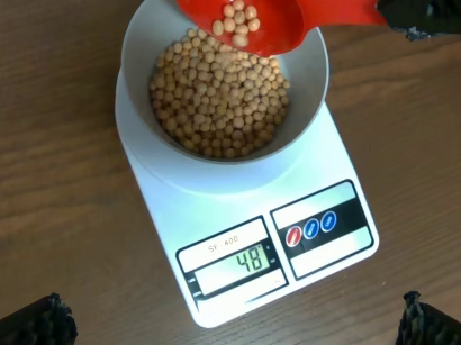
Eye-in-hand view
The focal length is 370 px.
how far sideways is the bowl seen at (160,24) from the tool tip
0.049 m left
What is the vertical displacement of the red scoop seen at (295,11) from the gripper axis in the gripper's frame?
0.074 m up
Looking at the image, does the red scoop seen at (295,11) sit to the right of the end effector?
Yes
After going 0.1 m forward, am I still short of the bowl seen at (160,24)?
Yes
